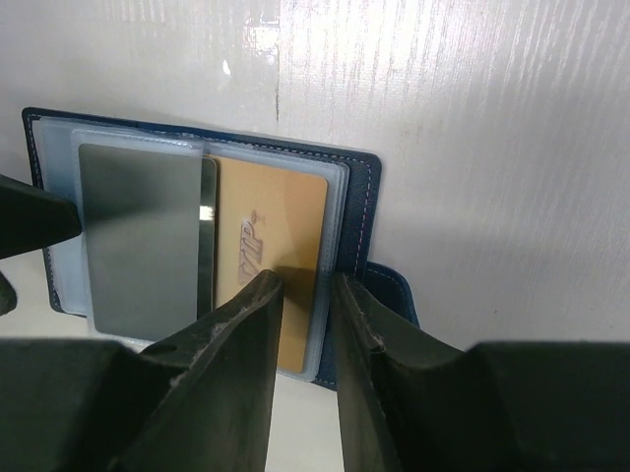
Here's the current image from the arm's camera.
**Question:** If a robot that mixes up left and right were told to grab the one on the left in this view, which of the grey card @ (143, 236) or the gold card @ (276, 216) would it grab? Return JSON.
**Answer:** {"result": "the gold card"}

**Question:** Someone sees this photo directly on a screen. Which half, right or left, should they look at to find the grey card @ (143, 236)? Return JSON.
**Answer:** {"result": "left"}

